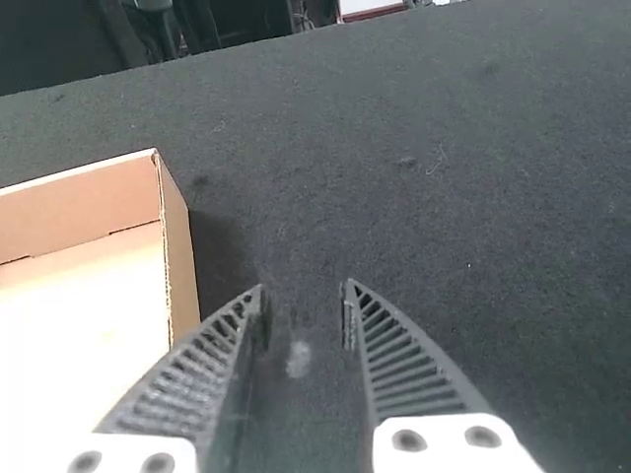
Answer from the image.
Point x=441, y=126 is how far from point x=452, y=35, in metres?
roughly 0.096 metres

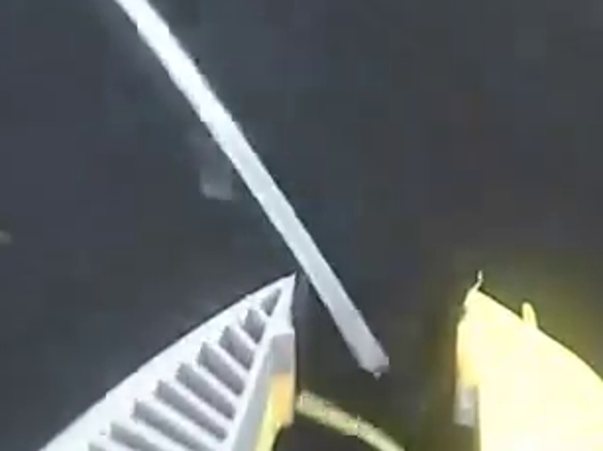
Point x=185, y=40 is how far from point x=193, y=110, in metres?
roughly 0.010 metres

